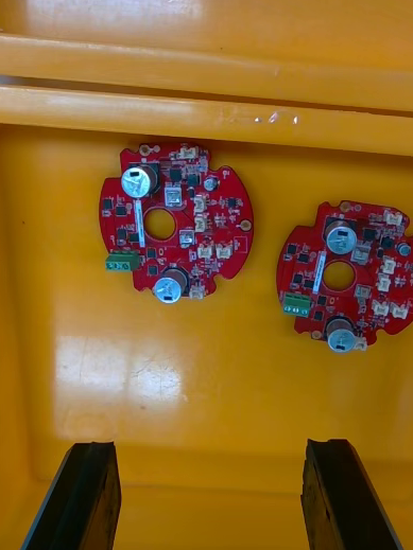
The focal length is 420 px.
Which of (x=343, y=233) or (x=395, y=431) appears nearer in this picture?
(x=343, y=233)

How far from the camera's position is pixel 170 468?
32.7 cm

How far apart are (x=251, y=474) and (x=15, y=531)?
0.565ft

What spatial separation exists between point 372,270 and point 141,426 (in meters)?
0.197

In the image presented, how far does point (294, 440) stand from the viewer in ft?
1.025

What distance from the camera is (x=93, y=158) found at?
0.237 m

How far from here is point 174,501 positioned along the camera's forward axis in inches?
12.72

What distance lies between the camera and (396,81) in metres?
0.157

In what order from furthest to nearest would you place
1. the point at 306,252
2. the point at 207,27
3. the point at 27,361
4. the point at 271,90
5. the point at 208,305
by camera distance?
1. the point at 27,361
2. the point at 208,305
3. the point at 306,252
4. the point at 207,27
5. the point at 271,90

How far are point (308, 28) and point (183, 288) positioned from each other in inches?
6.05

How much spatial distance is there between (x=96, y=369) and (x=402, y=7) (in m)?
0.282

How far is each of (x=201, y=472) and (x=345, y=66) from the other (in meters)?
0.294

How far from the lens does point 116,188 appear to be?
9.40 inches

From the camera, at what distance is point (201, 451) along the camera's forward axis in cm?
32.0

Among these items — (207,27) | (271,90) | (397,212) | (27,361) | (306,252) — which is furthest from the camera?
(27,361)

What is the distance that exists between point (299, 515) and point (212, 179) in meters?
0.261

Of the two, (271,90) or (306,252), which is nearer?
(271,90)

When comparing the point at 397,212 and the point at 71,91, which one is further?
the point at 397,212

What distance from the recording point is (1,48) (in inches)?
6.25

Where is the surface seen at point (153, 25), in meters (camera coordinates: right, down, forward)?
(-0.027, -0.129, 0.209)

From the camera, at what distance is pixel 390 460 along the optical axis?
31.7 centimetres

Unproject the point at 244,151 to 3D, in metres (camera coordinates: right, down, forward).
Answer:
(0.021, -0.070, 0.231)

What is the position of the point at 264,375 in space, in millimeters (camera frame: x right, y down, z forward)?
(40, 69, 290)
